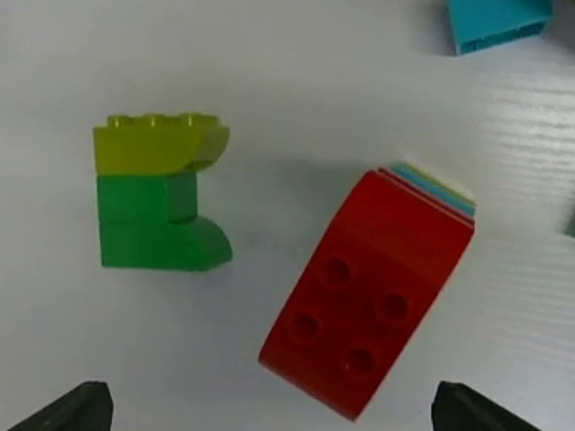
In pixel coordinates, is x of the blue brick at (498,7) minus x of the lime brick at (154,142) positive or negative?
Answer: positive
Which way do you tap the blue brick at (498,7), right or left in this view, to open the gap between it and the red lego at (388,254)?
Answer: right
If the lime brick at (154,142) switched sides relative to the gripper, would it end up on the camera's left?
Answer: no
